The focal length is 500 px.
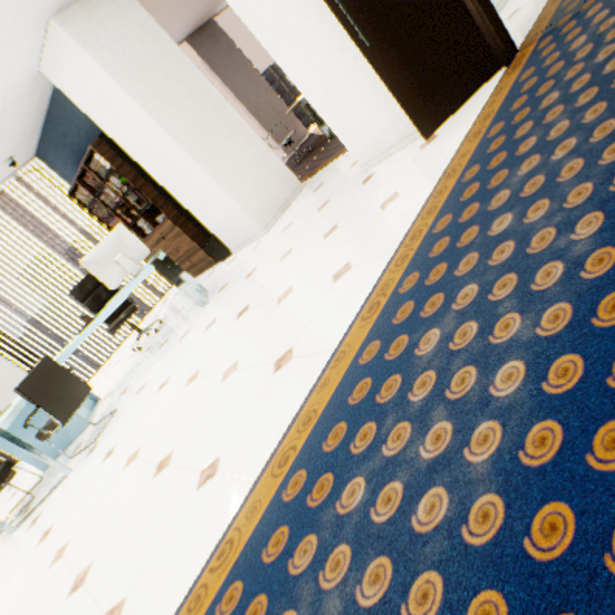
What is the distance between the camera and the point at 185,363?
4793 millimetres

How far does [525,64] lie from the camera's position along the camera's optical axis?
355cm

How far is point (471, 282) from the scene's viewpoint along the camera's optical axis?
1.97 metres

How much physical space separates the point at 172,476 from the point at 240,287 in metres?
2.73

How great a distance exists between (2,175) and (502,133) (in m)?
8.26

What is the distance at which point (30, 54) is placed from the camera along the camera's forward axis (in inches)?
240

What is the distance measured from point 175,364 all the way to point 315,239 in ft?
6.14

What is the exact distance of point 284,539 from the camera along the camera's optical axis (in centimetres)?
168

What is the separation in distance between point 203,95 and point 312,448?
5.67 m

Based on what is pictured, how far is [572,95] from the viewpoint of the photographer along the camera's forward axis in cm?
256

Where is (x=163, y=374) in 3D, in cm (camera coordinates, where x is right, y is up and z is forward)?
(-141, -70, 516)

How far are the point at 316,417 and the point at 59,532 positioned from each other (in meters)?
2.84

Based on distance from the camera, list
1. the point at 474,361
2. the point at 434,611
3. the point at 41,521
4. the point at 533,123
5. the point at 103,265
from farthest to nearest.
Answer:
the point at 103,265 > the point at 41,521 > the point at 533,123 > the point at 474,361 > the point at 434,611

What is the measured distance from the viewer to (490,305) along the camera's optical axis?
175 cm

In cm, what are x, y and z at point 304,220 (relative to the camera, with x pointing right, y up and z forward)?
(0, 89, 544)

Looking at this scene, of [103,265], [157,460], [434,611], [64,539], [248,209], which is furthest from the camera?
[248,209]

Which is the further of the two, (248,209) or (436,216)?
(248,209)

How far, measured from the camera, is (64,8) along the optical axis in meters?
5.87

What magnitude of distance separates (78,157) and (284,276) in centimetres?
572

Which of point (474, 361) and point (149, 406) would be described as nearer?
point (474, 361)

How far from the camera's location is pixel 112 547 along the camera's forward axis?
2843 mm

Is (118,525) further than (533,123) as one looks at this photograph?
Yes

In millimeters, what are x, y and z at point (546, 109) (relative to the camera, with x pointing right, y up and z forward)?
(1316, 1076, 2685)
